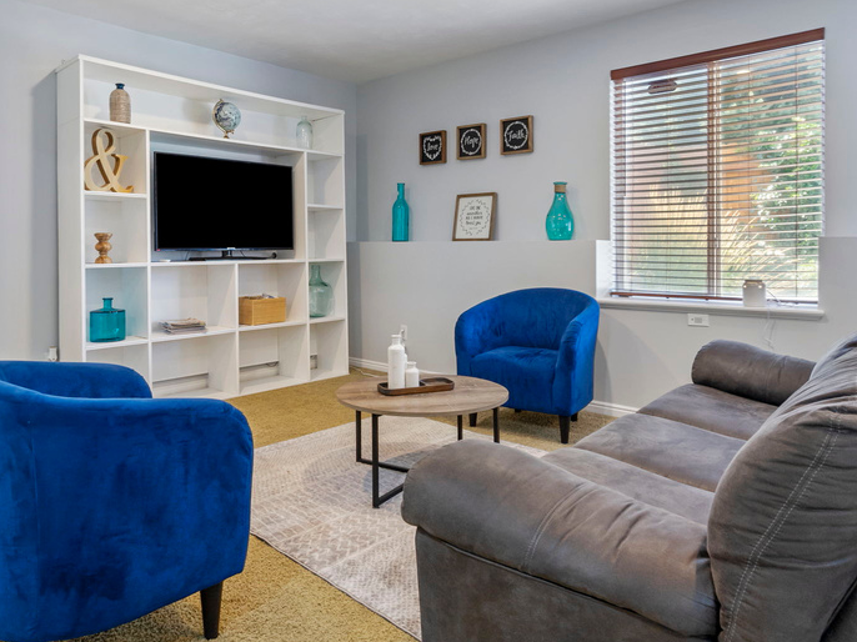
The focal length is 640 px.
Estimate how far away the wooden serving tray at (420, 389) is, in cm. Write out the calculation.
Edges: (376, 390), (454, 382)
Real size ~ 34.6 cm
Size in pixels = sqrt((454 - 376)**2 + (390 - 382)**2) = 78 px
Depth = focal length * real size / size in pixels = 640 * 34.6 / 78 = 283.9 cm
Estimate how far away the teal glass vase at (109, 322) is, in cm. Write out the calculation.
Edges: (106, 297), (106, 342)
Real size ~ 27.3 cm
Size in pixels = 342 - 297 = 45 px
Depth = focal length * real size / size in pixels = 640 * 27.3 / 45 = 388.3 cm
